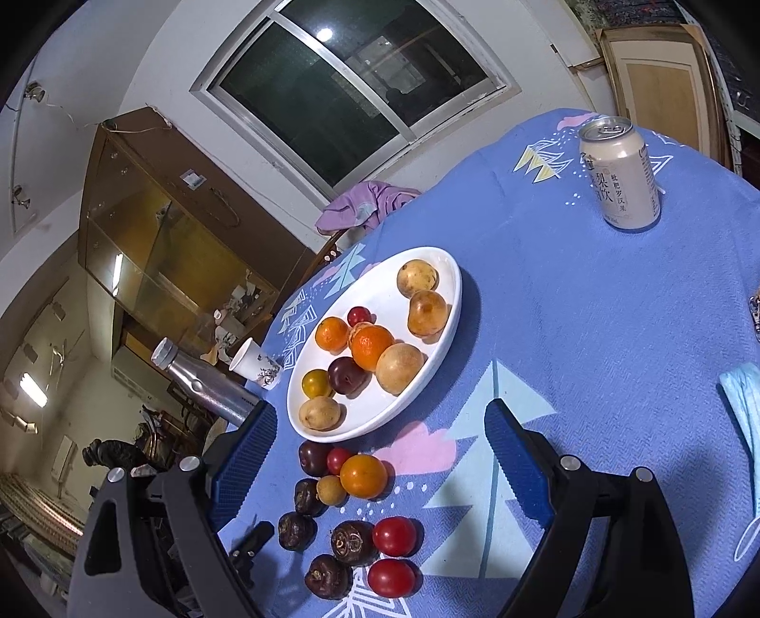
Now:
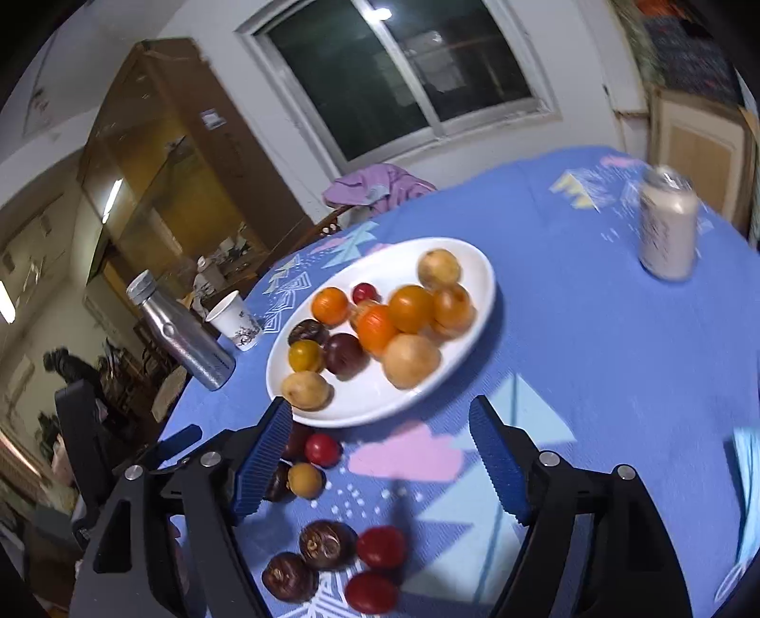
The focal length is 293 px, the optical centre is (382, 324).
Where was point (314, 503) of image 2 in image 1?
[342, 509]
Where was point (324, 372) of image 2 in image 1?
[335, 394]
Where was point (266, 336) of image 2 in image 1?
[286, 372]
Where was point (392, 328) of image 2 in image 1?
[383, 343]
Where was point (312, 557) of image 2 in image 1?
[341, 554]
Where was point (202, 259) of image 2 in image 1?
[217, 312]
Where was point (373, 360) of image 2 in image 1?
[373, 375]
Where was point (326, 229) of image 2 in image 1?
[327, 257]
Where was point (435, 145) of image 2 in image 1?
[409, 150]
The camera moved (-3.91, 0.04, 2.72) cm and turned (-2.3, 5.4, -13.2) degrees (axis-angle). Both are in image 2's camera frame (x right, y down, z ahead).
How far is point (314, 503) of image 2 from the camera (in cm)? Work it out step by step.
In image 1: (342, 509)
Lens distortion: too large to triangulate
Depth ~ 19.8 cm
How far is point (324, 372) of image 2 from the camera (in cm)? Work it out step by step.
In image 1: (335, 394)
Lens distortion: small
Corrected for the turn = (335, 394) rotated by (2.3, -5.4, 13.2) degrees = (293, 367)
Shift in x = 293 - 324 = -31 px
Pixels from centre = 293 - 382 = -89 px
Depth = (focal length * move right - pixels from centre * move ahead) / shift = (293 * (-3.91) - (-89) * 2.72) / (-31) = (-1145.63 - (-242.08)) / (-31) = -903.55 / (-31) = 29.1 cm
